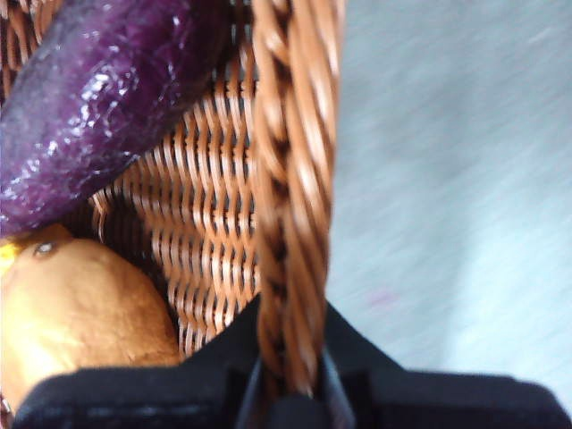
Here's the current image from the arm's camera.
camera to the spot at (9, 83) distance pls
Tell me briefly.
Approximately 19.2 cm.

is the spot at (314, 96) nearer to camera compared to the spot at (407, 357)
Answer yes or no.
Yes

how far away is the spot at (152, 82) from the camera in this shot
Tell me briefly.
About 11.1 cm.

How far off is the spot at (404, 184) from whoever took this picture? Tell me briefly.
The camera is 17.0 cm from the spot at (404, 184).

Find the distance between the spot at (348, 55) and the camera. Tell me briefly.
That's 16.6 cm.

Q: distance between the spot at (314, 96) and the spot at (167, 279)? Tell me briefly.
I get 12.9 cm.

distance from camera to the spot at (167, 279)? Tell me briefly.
That's 17.6 cm.

